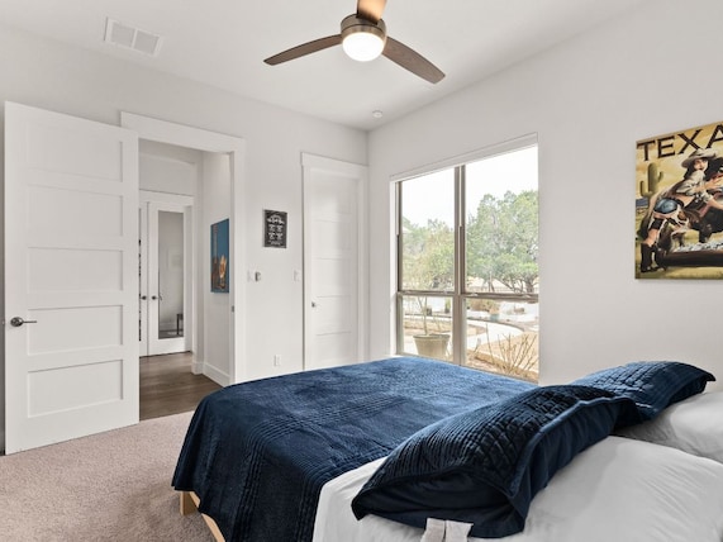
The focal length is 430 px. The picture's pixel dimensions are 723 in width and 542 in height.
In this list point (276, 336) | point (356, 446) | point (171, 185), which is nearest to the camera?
point (356, 446)

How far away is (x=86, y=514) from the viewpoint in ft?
6.96

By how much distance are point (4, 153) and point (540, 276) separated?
3.77 metres

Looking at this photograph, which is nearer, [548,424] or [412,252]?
[548,424]

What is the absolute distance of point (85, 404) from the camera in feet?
10.2

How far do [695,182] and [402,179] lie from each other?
2613mm

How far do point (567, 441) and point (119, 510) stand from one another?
219 cm

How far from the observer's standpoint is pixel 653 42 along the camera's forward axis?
256 centimetres

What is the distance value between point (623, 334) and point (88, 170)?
384 centimetres

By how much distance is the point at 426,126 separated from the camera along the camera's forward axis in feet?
13.7

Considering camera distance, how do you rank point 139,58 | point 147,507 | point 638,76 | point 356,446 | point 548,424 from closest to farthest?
1. point 548,424
2. point 356,446
3. point 147,507
4. point 638,76
5. point 139,58

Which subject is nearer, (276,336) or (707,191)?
(707,191)

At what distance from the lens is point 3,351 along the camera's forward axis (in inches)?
115

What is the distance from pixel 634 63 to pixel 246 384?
3.01 metres

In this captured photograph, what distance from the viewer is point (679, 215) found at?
244 cm

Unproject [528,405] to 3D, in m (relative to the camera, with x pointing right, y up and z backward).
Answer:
(0.40, -0.32, -1.01)

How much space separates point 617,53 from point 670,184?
939 mm

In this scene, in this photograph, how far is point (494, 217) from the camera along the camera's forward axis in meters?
3.74

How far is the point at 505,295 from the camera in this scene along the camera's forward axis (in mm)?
3602

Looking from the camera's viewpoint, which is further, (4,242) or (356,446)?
(4,242)

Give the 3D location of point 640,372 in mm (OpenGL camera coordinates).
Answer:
(952, -348, -1440)

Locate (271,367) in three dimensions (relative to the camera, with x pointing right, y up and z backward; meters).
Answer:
(-0.86, -0.93, -4.16)

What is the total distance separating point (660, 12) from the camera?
2.53 metres
